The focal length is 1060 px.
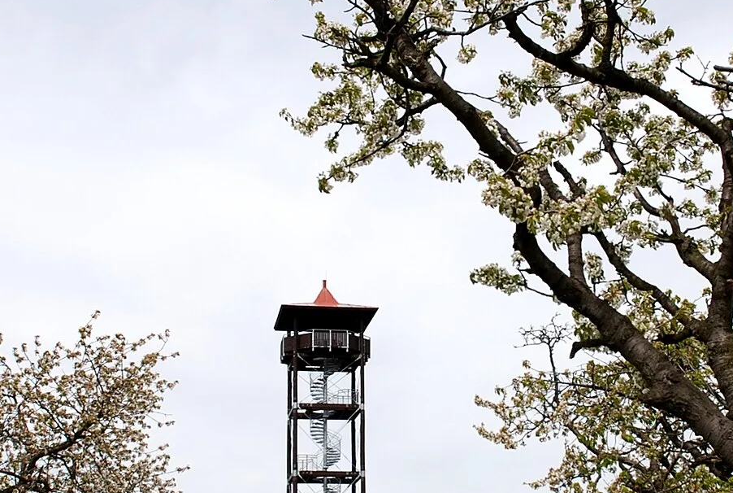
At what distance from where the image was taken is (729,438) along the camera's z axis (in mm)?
6945

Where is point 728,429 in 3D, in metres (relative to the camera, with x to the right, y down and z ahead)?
(2.45, 1.23, 6.99)

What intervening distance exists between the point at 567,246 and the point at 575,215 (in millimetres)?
551

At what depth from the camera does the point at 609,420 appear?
12.6m

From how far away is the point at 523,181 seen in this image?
7914mm

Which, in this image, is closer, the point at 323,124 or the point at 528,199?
the point at 528,199

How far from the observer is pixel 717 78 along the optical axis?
844cm

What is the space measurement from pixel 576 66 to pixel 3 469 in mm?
14416

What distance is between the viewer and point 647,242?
885 centimetres

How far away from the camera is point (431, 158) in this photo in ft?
31.8

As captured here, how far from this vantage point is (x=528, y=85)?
9.54m

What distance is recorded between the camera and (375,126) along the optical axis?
950 centimetres

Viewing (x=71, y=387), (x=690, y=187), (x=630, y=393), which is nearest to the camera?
(x=690, y=187)

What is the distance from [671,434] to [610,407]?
162 cm

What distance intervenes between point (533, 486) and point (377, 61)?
12.3m

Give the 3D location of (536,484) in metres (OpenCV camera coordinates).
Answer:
(3.13, 4.36, 19.10)

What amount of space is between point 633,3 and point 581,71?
2.77 ft

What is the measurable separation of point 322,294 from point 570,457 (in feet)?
138

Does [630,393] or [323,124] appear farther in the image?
[630,393]

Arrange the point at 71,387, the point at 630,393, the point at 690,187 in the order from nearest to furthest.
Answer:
the point at 690,187, the point at 630,393, the point at 71,387

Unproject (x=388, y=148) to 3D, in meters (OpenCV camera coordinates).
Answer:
(0.21, -0.87, 9.67)

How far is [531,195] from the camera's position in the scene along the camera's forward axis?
8050 millimetres

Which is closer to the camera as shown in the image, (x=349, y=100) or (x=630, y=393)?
(x=349, y=100)
